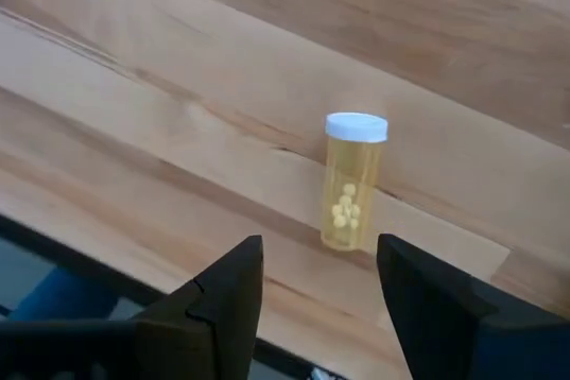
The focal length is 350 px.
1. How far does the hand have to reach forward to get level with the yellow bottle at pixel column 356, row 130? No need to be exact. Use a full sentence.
The forward distance from the fingertips along the approach axis to the yellow bottle is 6 centimeters.
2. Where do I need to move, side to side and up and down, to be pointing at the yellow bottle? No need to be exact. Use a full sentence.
To line the gripper up with the yellow bottle, it should move 2 centimeters right and 3 centimeters up.
